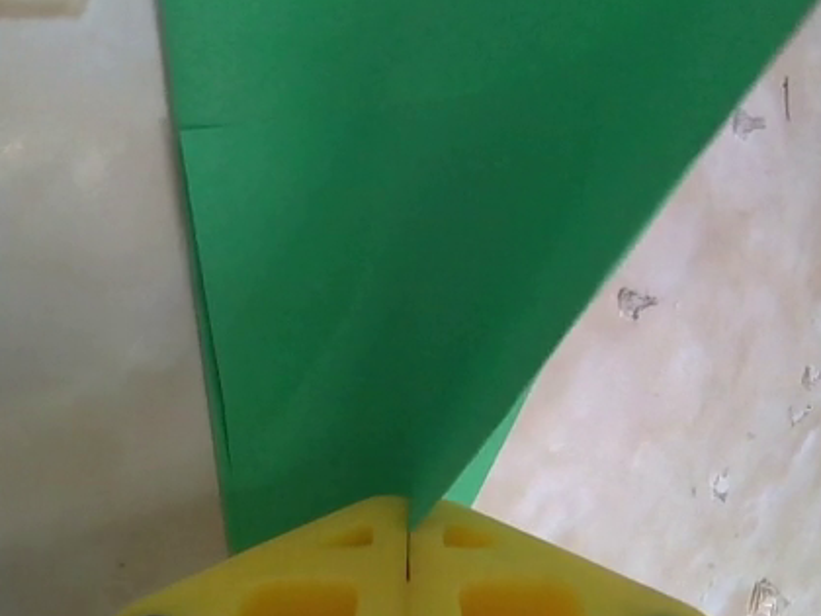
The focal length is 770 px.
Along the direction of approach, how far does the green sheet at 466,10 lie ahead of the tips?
33 millimetres or so.
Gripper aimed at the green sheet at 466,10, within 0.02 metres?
No.
